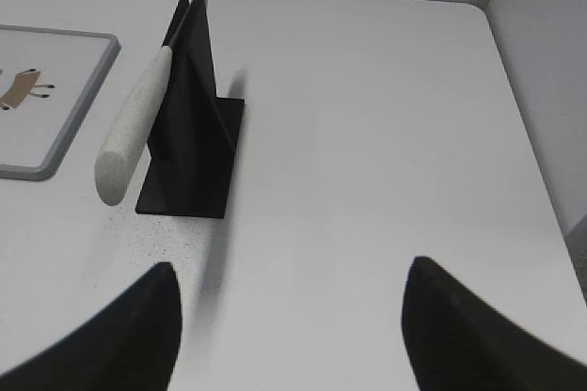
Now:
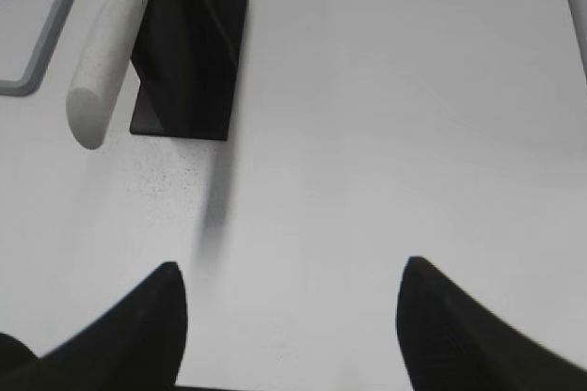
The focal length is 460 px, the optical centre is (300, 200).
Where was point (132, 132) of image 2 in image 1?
[137, 211]
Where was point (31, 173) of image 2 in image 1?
[39, 247]
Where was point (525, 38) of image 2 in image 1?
[485, 136]
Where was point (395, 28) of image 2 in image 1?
[373, 128]
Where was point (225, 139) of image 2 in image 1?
[222, 217]
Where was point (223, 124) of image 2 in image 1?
[222, 203]
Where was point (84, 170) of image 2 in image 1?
[89, 244]
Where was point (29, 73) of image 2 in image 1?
[48, 160]
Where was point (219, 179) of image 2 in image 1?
[216, 253]
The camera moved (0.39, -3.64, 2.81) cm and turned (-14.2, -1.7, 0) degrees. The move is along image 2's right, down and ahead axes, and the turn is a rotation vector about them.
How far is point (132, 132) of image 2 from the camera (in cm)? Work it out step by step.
Match in image 1: (137, 211)
Lens distortion: small
With the camera's turn undone = (137, 211) rotated by (14.2, 1.7, 0) degrees = (148, 96)
Shift in y = 96 - 132 = -36 px
Pixels from centre = 96 - 200 = -104 px
Depth = (focal length * move down - pixels from centre * move ahead) / shift = (460 * (-3.64) - (-104) * 2.81) / (-36) = (-1674.4 - (-292.24)) / (-36) = -1382.16 / (-36) = 38.4 cm
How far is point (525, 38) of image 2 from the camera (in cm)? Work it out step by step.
Match in image 1: (485, 136)
Lens distortion: small
With the camera's turn undone = (485, 136) rotated by (14.2, 1.7, 0) degrees = (515, 11)
Shift in y = 11 - 38 = -27 px
Pixels from centre = 11 - 200 = -189 px
Depth = (focal length * move down - pixels from centre * move ahead) / shift = (460 * (-3.64) - (-189) * 2.81) / (-27) = (-1674.4 - (-531.09)) / (-27) = -1143.31 / (-27) = 42.3 cm
